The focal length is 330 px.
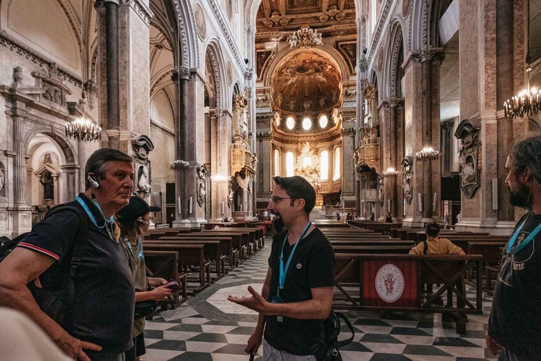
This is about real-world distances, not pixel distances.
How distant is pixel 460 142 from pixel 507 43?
257 centimetres

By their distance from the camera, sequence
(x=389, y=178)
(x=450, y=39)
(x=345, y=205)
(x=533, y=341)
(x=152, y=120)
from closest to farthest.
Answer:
(x=533, y=341) < (x=450, y=39) < (x=389, y=178) < (x=152, y=120) < (x=345, y=205)

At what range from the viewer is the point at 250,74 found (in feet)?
84.1

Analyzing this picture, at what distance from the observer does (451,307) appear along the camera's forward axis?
4754 mm

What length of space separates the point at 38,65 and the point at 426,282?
17.3 m

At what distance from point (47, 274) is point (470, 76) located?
9.88 metres

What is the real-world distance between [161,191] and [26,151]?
11.0m

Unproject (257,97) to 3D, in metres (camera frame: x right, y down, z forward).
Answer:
(-1.28, -7.92, 31.91)

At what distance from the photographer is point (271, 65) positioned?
31625mm

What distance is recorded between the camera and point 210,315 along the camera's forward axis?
16.8 ft

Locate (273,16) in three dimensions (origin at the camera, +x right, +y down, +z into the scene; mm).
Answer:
(293, -15002, 30703)

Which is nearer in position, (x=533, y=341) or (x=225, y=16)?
(x=533, y=341)

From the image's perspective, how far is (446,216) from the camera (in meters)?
18.0

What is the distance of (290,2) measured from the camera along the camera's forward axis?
100.0ft

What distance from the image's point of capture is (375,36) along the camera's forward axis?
2030 centimetres

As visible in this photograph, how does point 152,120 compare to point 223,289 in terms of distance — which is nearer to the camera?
point 223,289

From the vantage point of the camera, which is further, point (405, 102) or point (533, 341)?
point (405, 102)

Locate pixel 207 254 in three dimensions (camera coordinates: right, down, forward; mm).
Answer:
(-1445, 1711, 7727)

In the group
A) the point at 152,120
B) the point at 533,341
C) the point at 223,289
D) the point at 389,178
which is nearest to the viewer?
the point at 533,341

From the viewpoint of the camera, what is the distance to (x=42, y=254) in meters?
1.33

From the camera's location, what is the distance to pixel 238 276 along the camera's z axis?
8.09 m

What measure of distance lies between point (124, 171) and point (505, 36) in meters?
9.29

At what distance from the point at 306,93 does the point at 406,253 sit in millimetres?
33846
